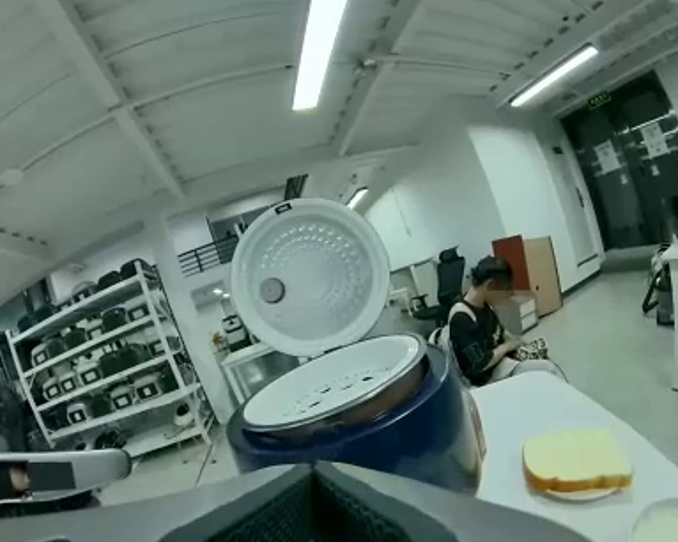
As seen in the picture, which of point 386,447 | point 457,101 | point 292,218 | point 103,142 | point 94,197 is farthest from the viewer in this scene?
point 457,101

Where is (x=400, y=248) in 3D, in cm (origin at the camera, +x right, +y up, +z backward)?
(105.3, 39.0, -460.4)

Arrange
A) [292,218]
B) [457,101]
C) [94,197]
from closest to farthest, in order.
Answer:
[292,218], [94,197], [457,101]

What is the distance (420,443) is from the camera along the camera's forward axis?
0.17 metres

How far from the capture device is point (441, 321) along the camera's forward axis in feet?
10.15

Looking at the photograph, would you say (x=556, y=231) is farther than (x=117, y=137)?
Yes

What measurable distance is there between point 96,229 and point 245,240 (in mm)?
3508

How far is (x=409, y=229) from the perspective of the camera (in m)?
4.33

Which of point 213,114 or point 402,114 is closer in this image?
point 213,114

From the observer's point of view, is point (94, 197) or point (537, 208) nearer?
point (94, 197)

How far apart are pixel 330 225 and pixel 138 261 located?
8.941 ft

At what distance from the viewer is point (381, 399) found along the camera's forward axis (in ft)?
0.65

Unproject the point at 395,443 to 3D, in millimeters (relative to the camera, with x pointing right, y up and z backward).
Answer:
(44, -124, -168)

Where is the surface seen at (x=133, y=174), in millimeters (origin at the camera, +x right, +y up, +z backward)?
(-2051, 1089, -2315)

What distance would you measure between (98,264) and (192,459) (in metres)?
2.83

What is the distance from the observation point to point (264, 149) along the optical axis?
307.5 cm

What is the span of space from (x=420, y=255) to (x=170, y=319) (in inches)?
142.84

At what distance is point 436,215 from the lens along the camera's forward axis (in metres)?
3.77

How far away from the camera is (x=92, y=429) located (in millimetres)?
1952

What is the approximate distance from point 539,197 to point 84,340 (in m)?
5.65

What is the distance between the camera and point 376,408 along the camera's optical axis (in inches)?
7.55

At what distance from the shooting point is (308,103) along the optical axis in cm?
195.6

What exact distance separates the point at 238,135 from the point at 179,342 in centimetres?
232.0
